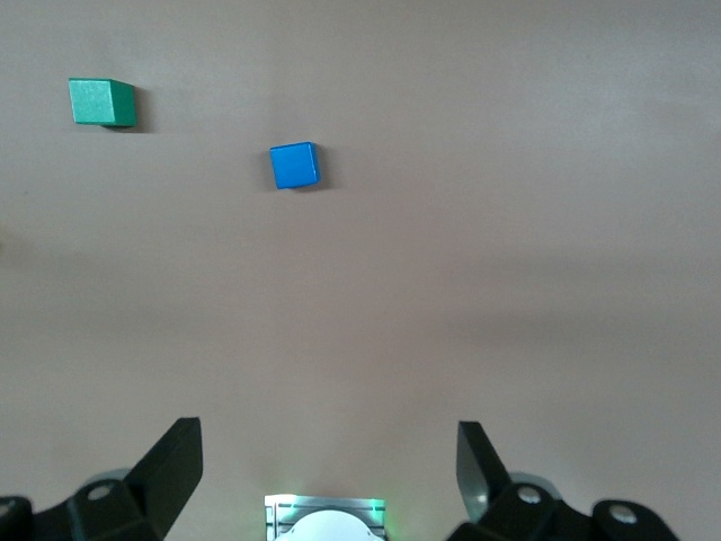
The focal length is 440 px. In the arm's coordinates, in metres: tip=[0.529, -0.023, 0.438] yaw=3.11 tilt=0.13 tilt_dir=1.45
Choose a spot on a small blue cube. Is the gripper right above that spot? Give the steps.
Small blue cube: pixel (294, 160)
Going straight down, the gripper lands at: (355, 237)
Offset right in the image ≈ -0.070 m
Offset up in the image ≈ 0.102 m
Image right, in the arm's axes = (cos(yaw), sin(yaw)) = (cos(3.11), sin(3.11)) = (-1.000, 0.032)
Image up, in the arm's axes = (-sin(yaw), cos(yaw)) = (-0.032, -1.000)
Move = offset right × image right + offset up × image up = -0.070 × (-1.000, 0.032) + 0.102 × (-0.032, -1.000) = (0.067, -0.104) m
Target = tip + move = (0.529, -0.023) + (0.067, -0.104) = (0.596, -0.127) m
Length of the move = √(0.067² + (-0.104)²) = 0.124 m
Lined up (within 0.02 m)? 0.124 ≥ 0.02, so no
